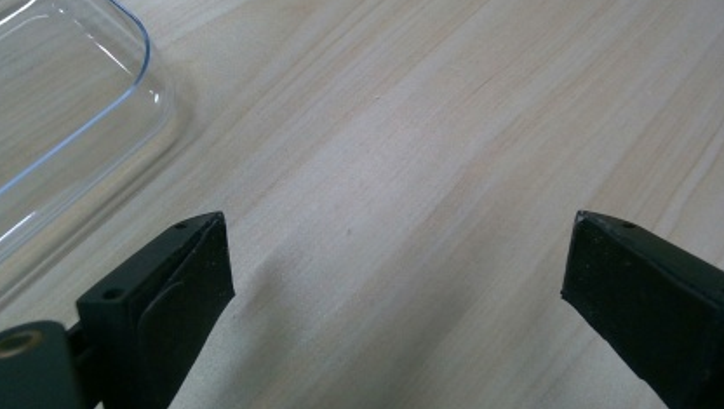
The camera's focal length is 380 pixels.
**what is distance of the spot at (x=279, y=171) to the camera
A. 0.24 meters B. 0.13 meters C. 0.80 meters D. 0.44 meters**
B

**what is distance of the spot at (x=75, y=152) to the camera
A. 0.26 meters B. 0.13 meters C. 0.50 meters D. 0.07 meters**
B

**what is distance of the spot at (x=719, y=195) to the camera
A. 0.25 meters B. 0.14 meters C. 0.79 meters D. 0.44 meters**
B

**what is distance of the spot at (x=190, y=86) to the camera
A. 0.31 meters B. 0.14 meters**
B

